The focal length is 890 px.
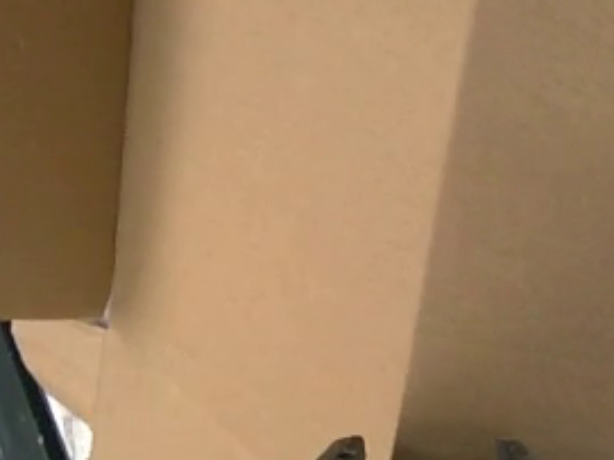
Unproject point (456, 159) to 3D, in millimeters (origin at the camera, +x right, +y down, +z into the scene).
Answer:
(30, -14, 179)

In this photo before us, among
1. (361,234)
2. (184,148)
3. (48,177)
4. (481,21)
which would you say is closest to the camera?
(481,21)

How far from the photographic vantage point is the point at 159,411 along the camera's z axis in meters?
0.314

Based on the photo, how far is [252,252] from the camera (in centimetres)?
26.1

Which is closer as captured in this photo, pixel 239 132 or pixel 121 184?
pixel 239 132

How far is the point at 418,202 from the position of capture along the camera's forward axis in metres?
0.201

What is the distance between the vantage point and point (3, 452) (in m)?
0.497

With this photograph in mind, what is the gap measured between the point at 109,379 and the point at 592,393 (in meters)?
0.233

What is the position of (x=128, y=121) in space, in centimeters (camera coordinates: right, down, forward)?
(-5.9, -3.6, 32.5)

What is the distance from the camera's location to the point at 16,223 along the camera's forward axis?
1.038 ft

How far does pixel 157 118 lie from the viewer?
1.003 feet

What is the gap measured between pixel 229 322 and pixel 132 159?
8.1 cm

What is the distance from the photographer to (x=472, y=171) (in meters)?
0.174

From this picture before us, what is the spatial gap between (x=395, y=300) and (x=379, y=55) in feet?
0.187

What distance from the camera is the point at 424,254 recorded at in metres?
0.200

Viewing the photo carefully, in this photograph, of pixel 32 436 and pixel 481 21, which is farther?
pixel 32 436

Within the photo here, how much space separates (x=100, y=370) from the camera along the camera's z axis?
0.357m

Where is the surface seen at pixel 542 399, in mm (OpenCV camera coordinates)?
(43, 31, 158)

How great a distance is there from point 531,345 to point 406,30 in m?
0.082

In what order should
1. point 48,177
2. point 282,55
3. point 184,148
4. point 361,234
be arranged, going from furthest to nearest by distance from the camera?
point 48,177, point 184,148, point 282,55, point 361,234

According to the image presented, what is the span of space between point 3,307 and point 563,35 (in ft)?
0.746

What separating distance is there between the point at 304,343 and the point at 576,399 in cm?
9.9

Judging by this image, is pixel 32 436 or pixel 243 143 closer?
pixel 243 143
